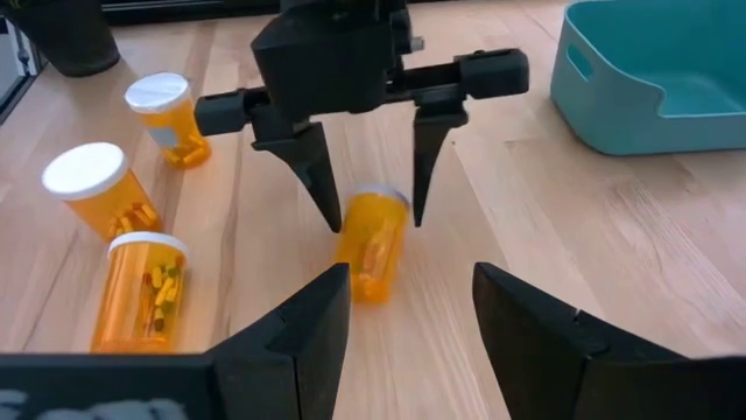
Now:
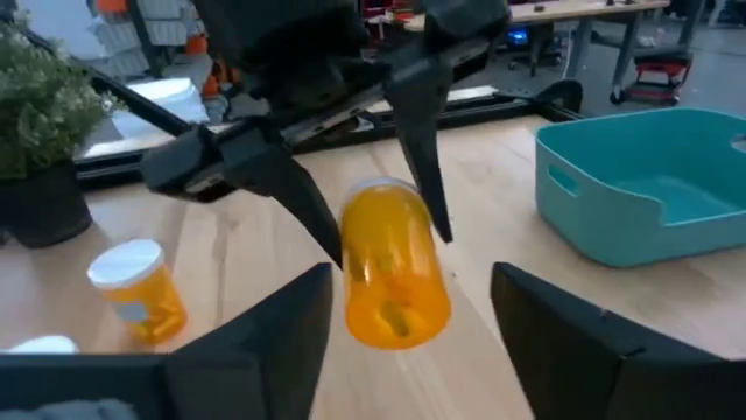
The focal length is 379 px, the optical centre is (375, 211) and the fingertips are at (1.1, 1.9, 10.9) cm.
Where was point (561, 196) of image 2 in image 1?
[574, 79]
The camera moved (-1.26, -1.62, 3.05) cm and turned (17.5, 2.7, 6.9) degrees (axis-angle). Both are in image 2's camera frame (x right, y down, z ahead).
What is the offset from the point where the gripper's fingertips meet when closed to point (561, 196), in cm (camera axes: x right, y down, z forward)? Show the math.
Match in image 1: (574, 79)
Lens distortion: small
With the camera's turn undone = (574, 79) rotated by (-17.5, -2.7, -6.9) degrees = (531, 181)
Parallax in x = 531 - 561 = -30 px
Pixels from centre = 531 - 375 = 156 px
Depth = (focal length * move right - pixels from centre * move ahead) / parallax = (379 * (-1.26) - 156 * 3.05) / (-30) = (-477.54 - 475.8) / (-30) = -953.34 / (-30) = 31.8 cm
Right of the camera = (x - centre x) * depth / focal length = (561 - 375) * 31.8 / 379 = 15.6 cm
Down from the camera = (y - centre y) * depth / focal length = (196 - 211) * 31.8 / 379 = -1.3 cm
From the fingertips = (right, down, depth) - fingertips = (15.6, -1.3, 31.8) - (1.1, 1.9, 10.9) = (14.5, -3.2, 20.9) cm
Is that point where the fingertips would close? no
